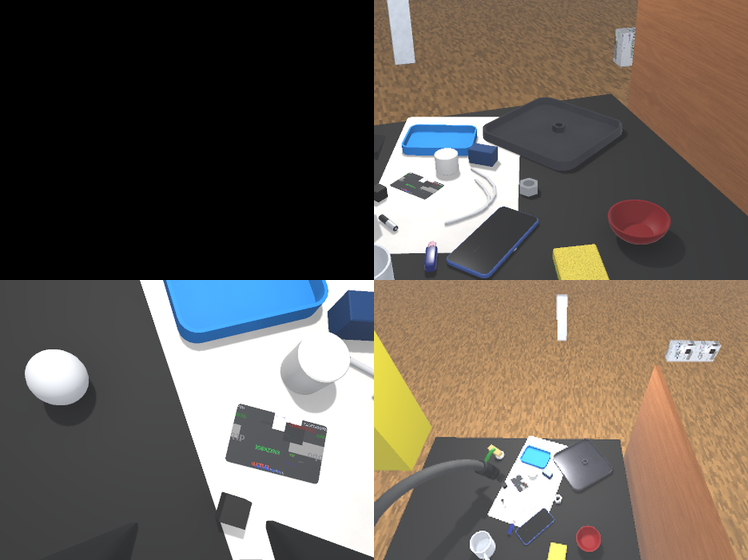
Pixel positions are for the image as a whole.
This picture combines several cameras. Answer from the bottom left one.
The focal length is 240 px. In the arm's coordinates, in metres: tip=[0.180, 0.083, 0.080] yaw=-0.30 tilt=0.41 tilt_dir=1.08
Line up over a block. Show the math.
Block: pixel (233, 510)
Where the gripper would land: (194, 502)
Error right in the image ≈ 0.029 m
Error up in the image ≈ -0.003 m
Image right, in the arm's axes = (cos(yaw), sin(yaw)) = (cos(-0.30), sin(-0.30)) = (0.955, -0.296)
Image up, in the arm's axes = (-sin(yaw), cos(yaw)) = (0.296, 0.955)
Move = error right × image right + error up × image up = 0.029 × (0.955, -0.296) + (-0.003) × (0.296, 0.955) = (0.027, -0.011) m
Target = tip + move = (0.180, 0.083) + (0.027, -0.011) = (0.207, 0.072) m
Length of the move = √(0.027² + (-0.011)²) = 0.029 m
Lined up before the move (within 0.02 m)? 0.029 ≥ 0.02, so no
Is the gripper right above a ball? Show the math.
Ball: pixel (57, 377)
Where the gripper would land: (194, 502)
Error right in the image ≈ -0.098 m
Error up in the image ≈ 0.095 m
Image right, in the arm's axes = (cos(yaw), sin(yaw)) = (cos(-0.30), sin(-0.30)) = (0.955, -0.296)
Image up, in the arm's axes = (-sin(yaw), cos(yaw)) = (0.296, 0.955)
Move = error right × image right + error up × image up = -0.098 × (0.955, -0.296) + 0.095 × (0.296, 0.955) = (-0.065, 0.120) m
Target = tip + move = (0.180, 0.083) + (-0.065, 0.120) = (0.115, 0.203) m
Length of the move = √((-0.065)² + 0.120²) = 0.136 m
Lined up (within 0.02 m)? 0.136 ≥ 0.02, so no
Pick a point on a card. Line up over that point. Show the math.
Card: pixel (276, 443)
Where the gripper would land: (194, 502)
Error right in the image ≈ 0.076 m
Error up in the image ≈ 0.050 m
Image right, in the arm's axes = (cos(yaw), sin(yaw)) = (cos(-0.30), sin(-0.30)) = (0.955, -0.296)
Image up, in the arm's axes = (-sin(yaw), cos(yaw)) = (0.296, 0.955)
Move = error right × image right + error up × image up = 0.076 × (0.955, -0.296) + 0.050 × (0.296, 0.955) = (0.087, 0.025) m
Target = tip + move = (0.180, 0.083) + (0.087, 0.025) = (0.267, 0.108) m
Length of the move = √(0.087² + 0.025²) = 0.091 m
Lined up before the move (within 0.02 m)? 0.091 ≥ 0.02, so no
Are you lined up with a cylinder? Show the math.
Cylinder: pixel (315, 363)
Where the gripper would land: (194, 502)
Error right in the image ≈ 0.095 m
Error up in the image ≈ 0.111 m
Image right, in the arm's axes = (cos(yaw), sin(yaw)) = (cos(-0.30), sin(-0.30)) = (0.955, -0.296)
Image up, in the arm's axes = (-sin(yaw), cos(yaw)) = (0.296, 0.955)
Move = error right × image right + error up × image up = 0.095 × (0.955, -0.296) + 0.111 × (0.296, 0.955) = (0.124, 0.078) m
Target = tip + move = (0.180, 0.083) + (0.124, 0.078) = (0.304, 0.161) m
Length of the move = √(0.124² + 0.078²) = 0.146 m
Lined up (within 0.02 m)? 0.146 ≥ 0.02, so no
